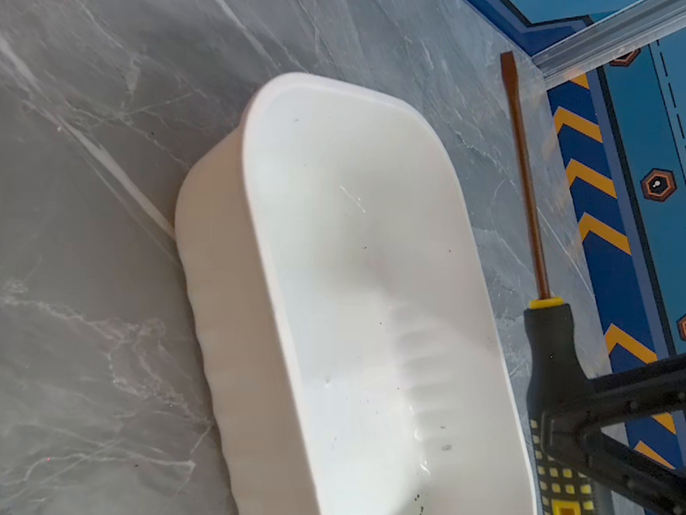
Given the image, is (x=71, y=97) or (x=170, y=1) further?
(x=170, y=1)

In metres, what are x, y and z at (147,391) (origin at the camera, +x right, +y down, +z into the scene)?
(-0.074, 0.048, 0.203)

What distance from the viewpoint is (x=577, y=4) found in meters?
0.71

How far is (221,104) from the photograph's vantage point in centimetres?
26.9

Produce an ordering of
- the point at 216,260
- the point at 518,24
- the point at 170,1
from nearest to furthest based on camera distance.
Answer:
1. the point at 216,260
2. the point at 170,1
3. the point at 518,24

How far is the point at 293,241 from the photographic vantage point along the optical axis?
0.920ft

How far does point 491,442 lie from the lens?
297 millimetres

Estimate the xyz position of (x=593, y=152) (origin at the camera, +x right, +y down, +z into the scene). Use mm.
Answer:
(398, -154, 809)

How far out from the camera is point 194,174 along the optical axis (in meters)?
0.22

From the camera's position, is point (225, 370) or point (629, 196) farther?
point (629, 196)

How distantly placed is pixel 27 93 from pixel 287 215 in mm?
123

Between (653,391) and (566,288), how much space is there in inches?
18.85

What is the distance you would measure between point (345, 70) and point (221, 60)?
112 mm

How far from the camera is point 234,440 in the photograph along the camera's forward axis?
8.11 inches

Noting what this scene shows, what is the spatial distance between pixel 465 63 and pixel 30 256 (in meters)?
0.46

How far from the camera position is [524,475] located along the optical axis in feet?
0.94

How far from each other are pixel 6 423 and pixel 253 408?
0.250 ft

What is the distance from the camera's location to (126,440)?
19.3 cm

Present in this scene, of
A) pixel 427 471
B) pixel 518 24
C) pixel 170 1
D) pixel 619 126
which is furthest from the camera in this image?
pixel 619 126

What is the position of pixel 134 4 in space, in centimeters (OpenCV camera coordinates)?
(-9.2, -10.6, 24.5)

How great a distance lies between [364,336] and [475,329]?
6.5cm

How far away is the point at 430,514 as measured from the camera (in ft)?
1.02

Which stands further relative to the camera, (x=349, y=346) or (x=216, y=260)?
(x=349, y=346)
